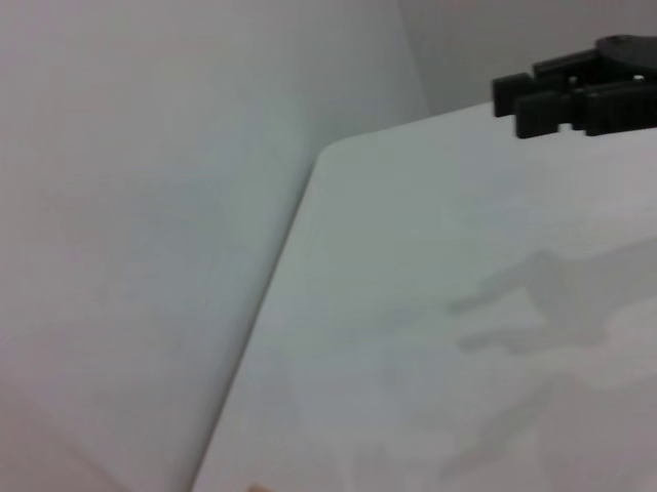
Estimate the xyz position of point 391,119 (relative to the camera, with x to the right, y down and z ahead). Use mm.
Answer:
(100, -186, 897)

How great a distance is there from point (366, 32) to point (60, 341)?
2.074 feet

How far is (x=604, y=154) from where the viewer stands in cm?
48.3

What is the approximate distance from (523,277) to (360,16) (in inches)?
20.45

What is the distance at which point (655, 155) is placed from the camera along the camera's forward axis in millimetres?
461

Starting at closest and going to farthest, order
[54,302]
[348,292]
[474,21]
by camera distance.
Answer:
[54,302] < [348,292] < [474,21]

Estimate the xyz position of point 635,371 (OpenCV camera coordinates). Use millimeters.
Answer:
(170, 67, 342)

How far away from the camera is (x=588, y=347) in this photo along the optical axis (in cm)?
36.3

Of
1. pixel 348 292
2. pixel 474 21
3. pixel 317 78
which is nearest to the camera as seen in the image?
pixel 348 292

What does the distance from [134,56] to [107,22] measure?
0.028m

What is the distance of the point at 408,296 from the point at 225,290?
14.1 centimetres

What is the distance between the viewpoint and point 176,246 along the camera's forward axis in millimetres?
436

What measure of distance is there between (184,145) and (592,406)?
1.035 ft

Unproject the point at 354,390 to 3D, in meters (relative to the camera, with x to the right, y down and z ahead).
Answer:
(0.021, 0.091, 0.402)

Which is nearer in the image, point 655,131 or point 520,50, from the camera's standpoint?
point 655,131

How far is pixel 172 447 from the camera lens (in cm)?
41.2

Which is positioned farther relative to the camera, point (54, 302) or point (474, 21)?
point (474, 21)

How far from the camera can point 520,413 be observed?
0.348 m

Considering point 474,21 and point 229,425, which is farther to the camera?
point 474,21

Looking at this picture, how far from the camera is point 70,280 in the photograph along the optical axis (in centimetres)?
35.1

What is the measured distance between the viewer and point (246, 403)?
0.429m

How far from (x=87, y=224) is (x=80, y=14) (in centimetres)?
12.8

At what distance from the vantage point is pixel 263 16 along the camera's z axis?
58.3 cm
